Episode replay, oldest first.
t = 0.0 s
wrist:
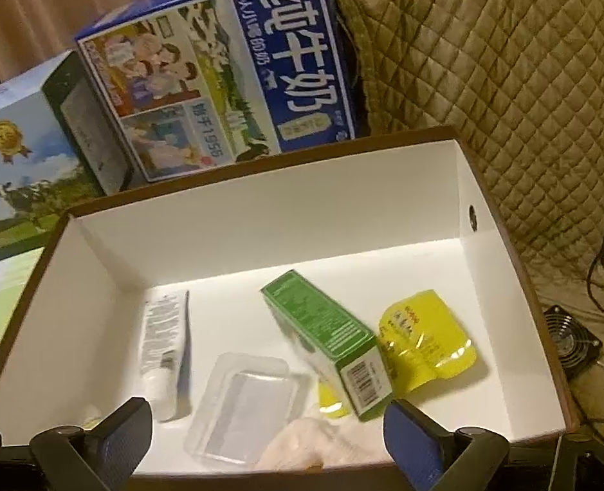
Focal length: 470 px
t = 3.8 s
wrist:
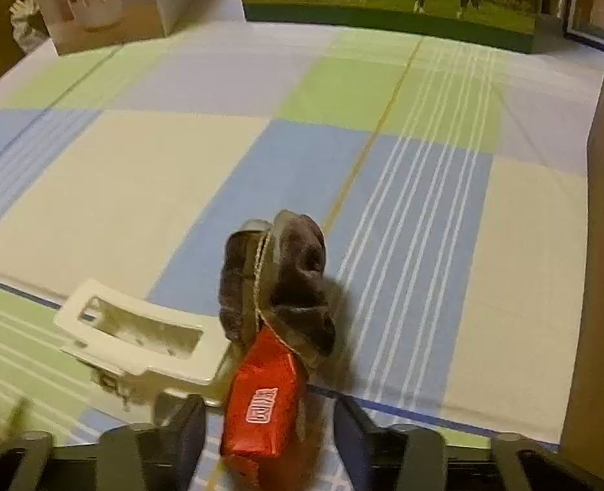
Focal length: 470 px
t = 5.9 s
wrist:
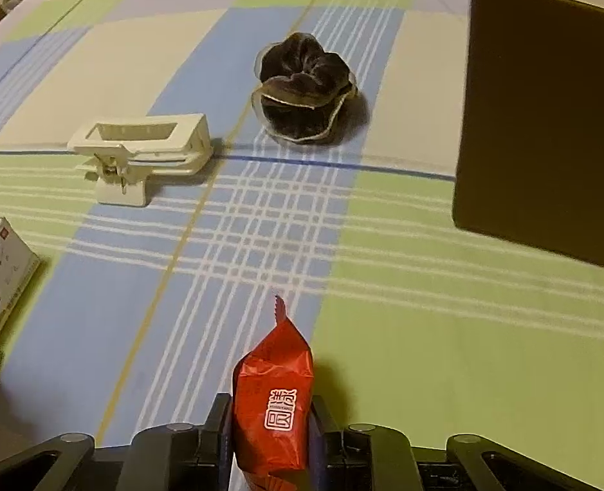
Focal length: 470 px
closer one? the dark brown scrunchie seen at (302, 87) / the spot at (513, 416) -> spot at (513, 416)
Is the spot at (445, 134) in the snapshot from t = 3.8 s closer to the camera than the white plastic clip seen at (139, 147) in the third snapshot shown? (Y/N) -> N
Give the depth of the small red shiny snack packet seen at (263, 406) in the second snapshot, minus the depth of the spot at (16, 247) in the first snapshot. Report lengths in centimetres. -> -42.8
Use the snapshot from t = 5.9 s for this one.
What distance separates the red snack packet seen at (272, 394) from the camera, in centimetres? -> 12.7
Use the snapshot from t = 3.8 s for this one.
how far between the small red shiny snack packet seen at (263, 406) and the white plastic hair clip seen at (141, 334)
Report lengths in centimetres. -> 7.3
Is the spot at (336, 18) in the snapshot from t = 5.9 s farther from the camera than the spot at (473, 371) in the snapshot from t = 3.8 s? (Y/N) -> Y
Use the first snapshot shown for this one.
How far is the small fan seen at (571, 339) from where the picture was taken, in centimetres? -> 63.5
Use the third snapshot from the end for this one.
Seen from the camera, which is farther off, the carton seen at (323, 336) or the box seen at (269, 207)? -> box
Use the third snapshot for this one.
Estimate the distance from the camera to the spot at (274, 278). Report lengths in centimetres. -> 21.4
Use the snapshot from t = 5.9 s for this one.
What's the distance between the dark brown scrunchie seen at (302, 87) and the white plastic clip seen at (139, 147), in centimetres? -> 9.0
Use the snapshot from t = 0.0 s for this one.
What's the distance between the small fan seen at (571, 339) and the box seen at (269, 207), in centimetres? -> 52.1
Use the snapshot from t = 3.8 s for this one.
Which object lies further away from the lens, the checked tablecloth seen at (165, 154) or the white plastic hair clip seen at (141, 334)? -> checked tablecloth
